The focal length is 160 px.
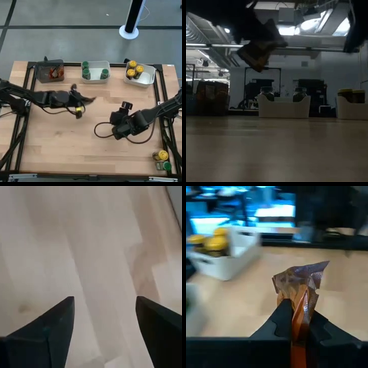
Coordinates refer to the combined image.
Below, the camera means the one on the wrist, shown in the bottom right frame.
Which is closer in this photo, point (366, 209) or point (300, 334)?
point (300, 334)

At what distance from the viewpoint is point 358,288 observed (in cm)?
39.6

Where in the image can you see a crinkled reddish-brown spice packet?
[304, 282]

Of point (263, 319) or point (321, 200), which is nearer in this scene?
point (263, 319)

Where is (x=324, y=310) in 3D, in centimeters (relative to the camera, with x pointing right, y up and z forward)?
(10.2, -7.2, 35.5)

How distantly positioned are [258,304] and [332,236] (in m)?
0.364

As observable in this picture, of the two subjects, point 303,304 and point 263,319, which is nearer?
point 303,304

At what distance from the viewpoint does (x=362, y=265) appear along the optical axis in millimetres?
466

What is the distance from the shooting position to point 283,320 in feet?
0.241

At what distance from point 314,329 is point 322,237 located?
533mm

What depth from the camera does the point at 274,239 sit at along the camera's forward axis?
0.601 m

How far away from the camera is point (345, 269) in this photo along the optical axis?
0.457 metres

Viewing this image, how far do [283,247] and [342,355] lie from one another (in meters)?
0.551

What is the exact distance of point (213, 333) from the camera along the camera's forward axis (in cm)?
32.8

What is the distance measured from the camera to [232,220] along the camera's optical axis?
2.891 metres

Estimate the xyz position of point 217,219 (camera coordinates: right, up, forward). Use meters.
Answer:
(-1.190, 1.147, 3.242)

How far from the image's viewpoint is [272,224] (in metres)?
2.976

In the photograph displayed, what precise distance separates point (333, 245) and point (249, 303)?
0.336 m
